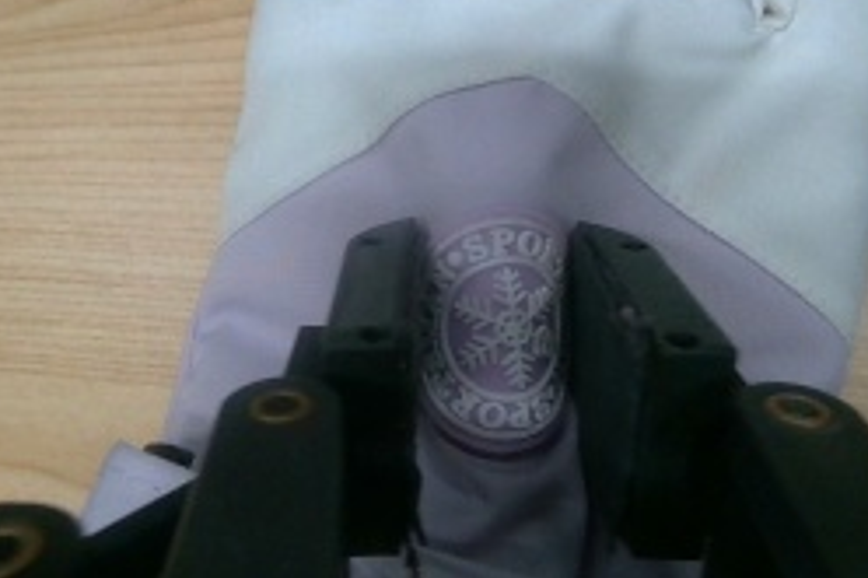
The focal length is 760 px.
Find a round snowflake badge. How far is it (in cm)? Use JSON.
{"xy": [495, 338], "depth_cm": 9.5}
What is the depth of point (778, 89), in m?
0.110
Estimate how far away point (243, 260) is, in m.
0.115
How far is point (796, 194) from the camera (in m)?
0.104
